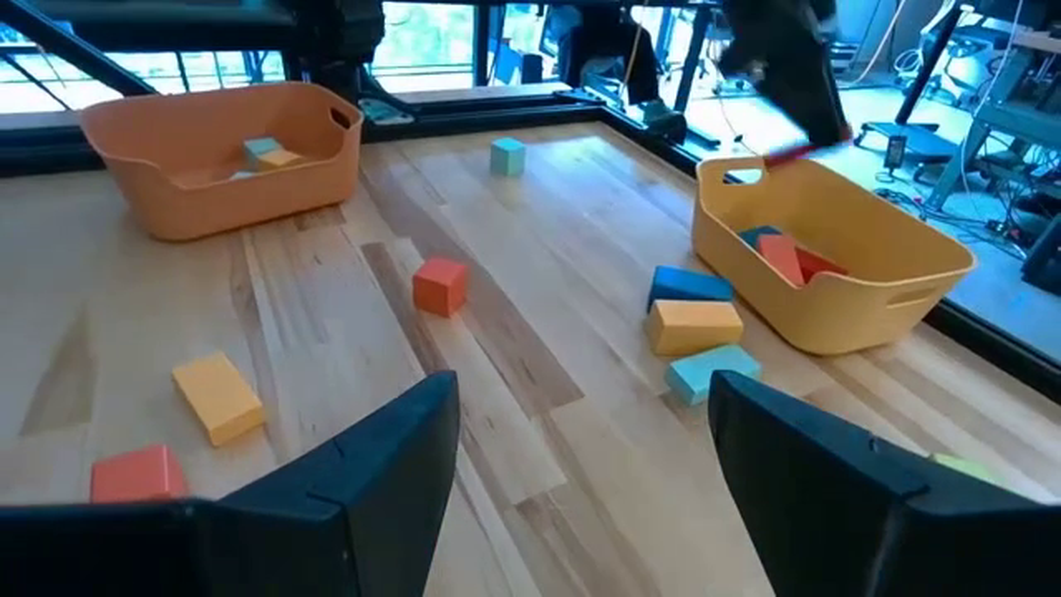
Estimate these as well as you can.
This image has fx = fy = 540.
Input: If the arm carries something sideways from the red block at (775, 242) to the orange-red cube at (440, 281), which direction does it move across the picture, right or left?
1: right
2: left
Output: 2
Input: Which side of the yellow block at (219, 395) is the orange-red cube at (440, 281) on, left or right?
1: right
2: left
Output: 1
Input: Going left to right through the image, is the yellow block at (219, 395) the first of the yellow block at (219, 395) and the red block at (775, 242) you would count?
1: no
2: yes
Output: 2
